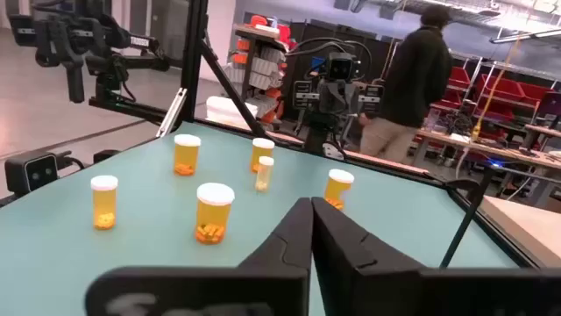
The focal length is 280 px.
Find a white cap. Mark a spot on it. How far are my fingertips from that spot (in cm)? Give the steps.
Where the fingertips would meet: pixel (309, 207), depth ≈ 10.9 cm
White cap: pixel (215, 193), depth ≈ 34.5 cm
Ahead = object depth − fingertip depth = 34.5 − 10.9 = 23.6 cm
Right of the fingertips ≈ -9.2 cm
Down from the fingertips ≈ 2.3 cm
Total distance = √(ahead² + right² + down²) = √(23.6² + (-9.2)² + 2.3²) = 25.4 cm
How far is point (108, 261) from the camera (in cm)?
29.7
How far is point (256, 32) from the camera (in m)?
2.579
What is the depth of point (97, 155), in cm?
51.6
